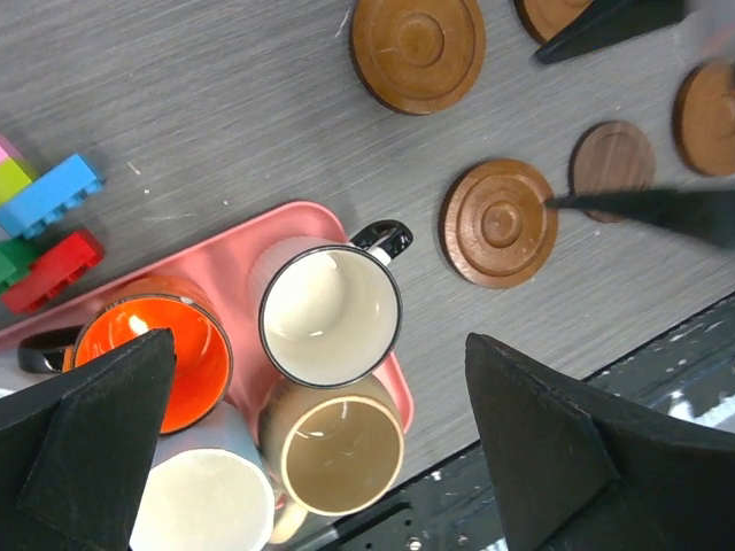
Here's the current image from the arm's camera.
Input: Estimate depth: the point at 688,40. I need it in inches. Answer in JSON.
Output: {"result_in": 18.8}
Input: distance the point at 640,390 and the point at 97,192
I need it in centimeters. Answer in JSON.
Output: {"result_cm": 53.0}
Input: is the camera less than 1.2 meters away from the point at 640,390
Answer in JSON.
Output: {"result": true}
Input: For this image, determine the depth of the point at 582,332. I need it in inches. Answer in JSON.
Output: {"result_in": 19.2}
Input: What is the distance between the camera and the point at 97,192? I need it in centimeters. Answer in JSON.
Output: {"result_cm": 33.0}
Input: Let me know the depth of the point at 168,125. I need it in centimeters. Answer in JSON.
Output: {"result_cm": 33.9}
